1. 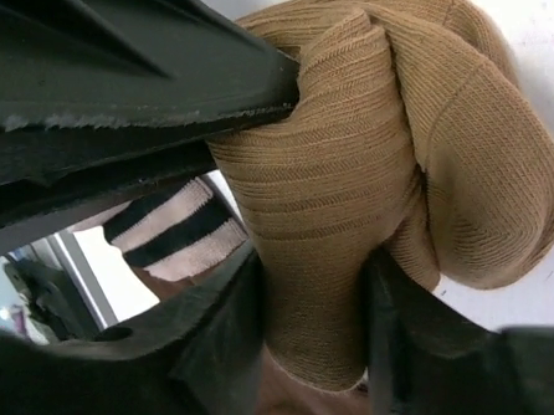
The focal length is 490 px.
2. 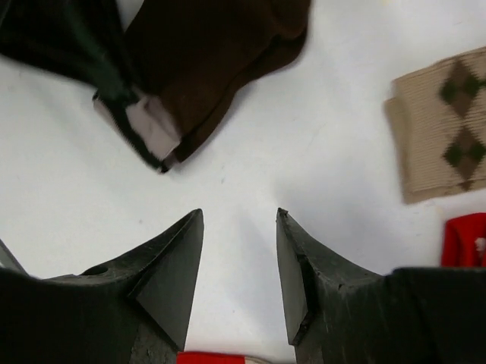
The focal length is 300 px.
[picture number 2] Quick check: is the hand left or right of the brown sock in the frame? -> left
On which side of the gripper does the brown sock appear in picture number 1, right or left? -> right
